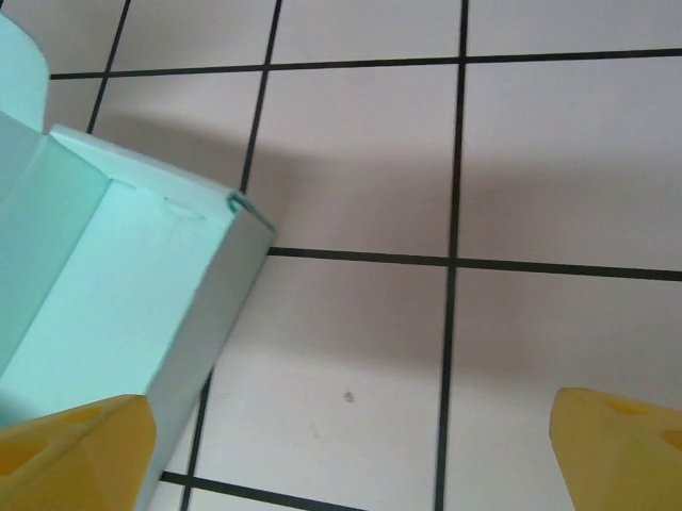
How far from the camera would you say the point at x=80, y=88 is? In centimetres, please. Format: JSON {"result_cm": 24.4}
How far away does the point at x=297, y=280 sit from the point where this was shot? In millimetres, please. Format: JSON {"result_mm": 186}
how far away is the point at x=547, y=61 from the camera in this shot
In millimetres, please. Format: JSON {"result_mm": 191}
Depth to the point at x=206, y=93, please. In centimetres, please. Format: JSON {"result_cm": 22.5}
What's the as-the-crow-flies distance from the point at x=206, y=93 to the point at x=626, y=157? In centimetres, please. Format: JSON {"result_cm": 20.3}
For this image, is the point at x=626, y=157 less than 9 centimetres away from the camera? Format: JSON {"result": false}
